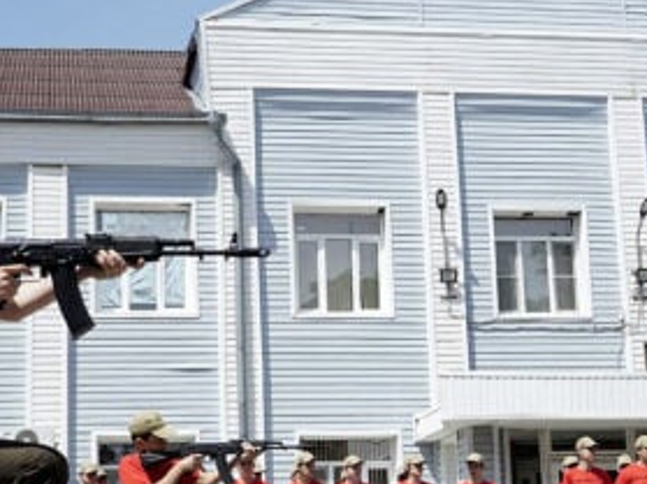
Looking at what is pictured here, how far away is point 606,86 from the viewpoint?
22529 millimetres

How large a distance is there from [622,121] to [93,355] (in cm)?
885

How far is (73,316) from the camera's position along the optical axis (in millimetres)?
5795

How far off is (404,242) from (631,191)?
12.1ft

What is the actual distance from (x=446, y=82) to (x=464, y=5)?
4.29 feet

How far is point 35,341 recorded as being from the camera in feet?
66.0

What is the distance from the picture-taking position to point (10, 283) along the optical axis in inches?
209

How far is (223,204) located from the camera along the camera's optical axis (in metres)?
21.1

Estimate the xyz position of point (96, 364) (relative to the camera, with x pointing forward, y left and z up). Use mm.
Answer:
(20195, 3182, -1721)

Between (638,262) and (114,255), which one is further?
(638,262)

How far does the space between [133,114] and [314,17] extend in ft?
10.5

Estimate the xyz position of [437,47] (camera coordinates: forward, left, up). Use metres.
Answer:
(22.21, -1.74, 2.97)

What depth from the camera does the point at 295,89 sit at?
71.2ft

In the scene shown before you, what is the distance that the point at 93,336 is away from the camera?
794 inches

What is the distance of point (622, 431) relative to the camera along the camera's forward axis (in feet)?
69.8

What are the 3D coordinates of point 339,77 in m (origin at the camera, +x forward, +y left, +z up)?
(21.86, -0.24, 2.48)

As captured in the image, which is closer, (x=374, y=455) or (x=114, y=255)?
(x=114, y=255)

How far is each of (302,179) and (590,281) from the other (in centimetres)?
458

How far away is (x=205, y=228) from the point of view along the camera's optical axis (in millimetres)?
21031

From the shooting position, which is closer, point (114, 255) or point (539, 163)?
point (114, 255)

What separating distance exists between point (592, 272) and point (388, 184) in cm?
335
